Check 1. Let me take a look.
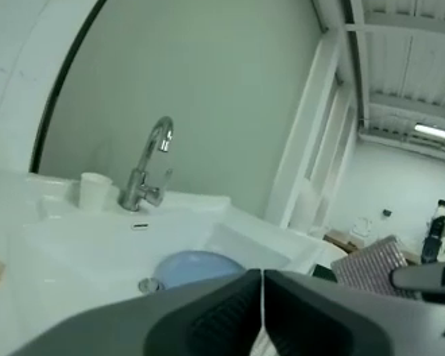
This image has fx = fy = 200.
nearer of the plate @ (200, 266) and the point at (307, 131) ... The plate @ (200, 266).
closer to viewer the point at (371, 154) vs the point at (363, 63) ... The point at (363, 63).
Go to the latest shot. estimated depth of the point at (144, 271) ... 0.51 meters.
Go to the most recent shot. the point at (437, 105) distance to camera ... 1.93 meters.
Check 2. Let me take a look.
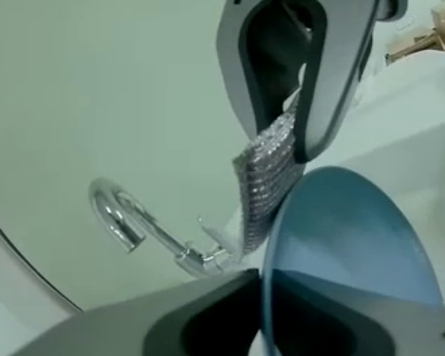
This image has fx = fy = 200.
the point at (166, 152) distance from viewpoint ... 0.56 meters.
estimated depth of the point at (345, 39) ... 0.07 meters.
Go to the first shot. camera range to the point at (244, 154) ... 1.22 meters.
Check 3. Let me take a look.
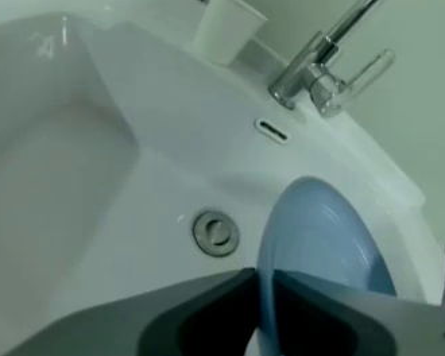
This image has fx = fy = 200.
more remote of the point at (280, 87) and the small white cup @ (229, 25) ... The point at (280, 87).
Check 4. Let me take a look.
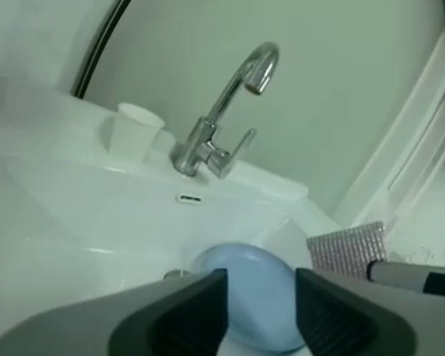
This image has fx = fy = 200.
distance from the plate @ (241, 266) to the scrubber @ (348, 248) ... 0.28 meters.
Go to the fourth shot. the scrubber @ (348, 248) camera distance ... 0.18 meters.
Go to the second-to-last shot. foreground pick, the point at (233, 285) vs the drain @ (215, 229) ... The point at (233, 285).
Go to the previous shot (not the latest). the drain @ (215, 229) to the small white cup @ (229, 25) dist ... 0.24 meters.
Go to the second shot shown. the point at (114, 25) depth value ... 0.57 meters.
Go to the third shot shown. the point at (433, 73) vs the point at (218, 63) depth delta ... 0.07 meters.
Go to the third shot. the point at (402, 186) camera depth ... 0.37 meters.
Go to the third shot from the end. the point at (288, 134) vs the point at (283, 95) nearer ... The point at (288, 134).
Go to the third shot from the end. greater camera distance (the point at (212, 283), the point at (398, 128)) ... The point at (398, 128).
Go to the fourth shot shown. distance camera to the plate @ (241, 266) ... 0.42 meters.
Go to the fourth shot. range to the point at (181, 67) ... 0.47 meters.
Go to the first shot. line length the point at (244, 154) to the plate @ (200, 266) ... 0.77 meters.
